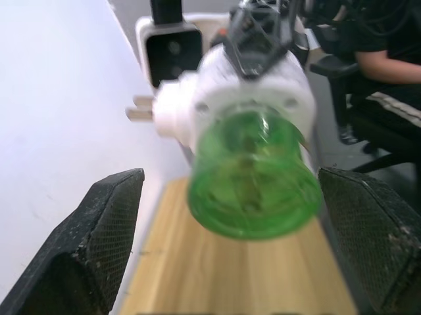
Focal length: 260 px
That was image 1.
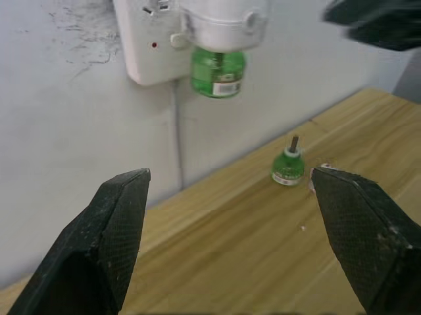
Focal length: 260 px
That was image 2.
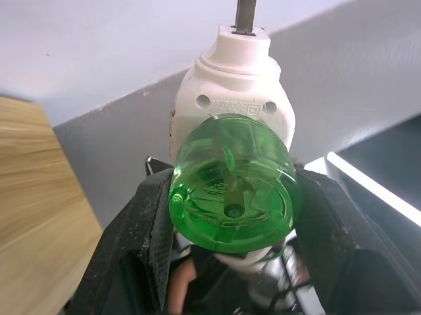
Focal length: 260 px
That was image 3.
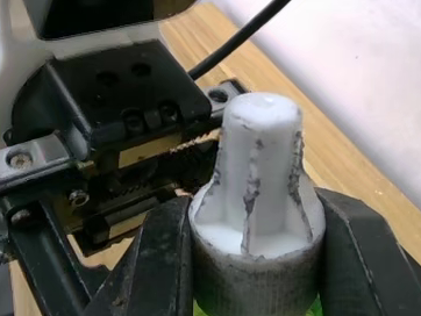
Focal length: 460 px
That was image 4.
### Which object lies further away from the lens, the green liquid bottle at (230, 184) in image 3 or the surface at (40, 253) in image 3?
the surface at (40, 253) in image 3

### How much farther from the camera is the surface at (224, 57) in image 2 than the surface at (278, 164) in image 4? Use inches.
4.6 inches

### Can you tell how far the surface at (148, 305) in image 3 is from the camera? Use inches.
2.6 inches

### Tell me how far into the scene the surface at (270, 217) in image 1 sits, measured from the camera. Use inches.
3.7 inches

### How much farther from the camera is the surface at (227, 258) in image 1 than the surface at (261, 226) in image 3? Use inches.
10.7 inches

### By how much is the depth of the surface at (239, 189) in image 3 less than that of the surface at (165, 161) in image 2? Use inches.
10.2 inches

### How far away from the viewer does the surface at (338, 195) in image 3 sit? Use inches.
2.7 inches

